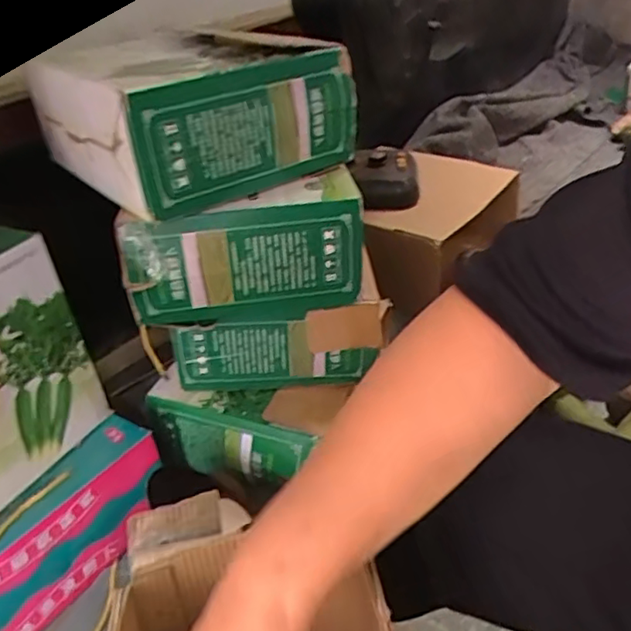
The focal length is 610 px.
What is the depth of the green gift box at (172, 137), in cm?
75.3
